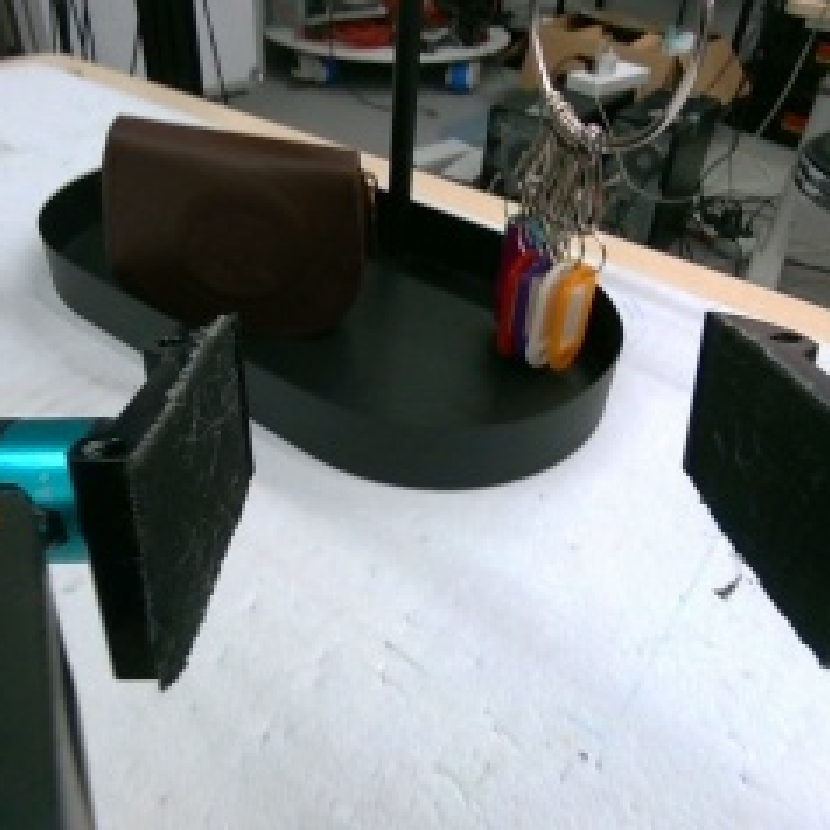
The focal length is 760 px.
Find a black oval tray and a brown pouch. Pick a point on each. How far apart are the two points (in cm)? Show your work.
Black oval tray: at (390, 393), depth ≈ 31.3 cm
Brown pouch: at (236, 211), depth ≈ 30.0 cm
Difference across the image ≈ 9.4 cm
Depth difference = 31.3 - 30.0 = 1.3 cm
Total distance = √(difference across the image² + depth difference²) = √(9.4² + 1.3²) = 9.5 cm
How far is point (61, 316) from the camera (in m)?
0.348
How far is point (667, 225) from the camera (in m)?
1.749
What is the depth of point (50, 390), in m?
0.306
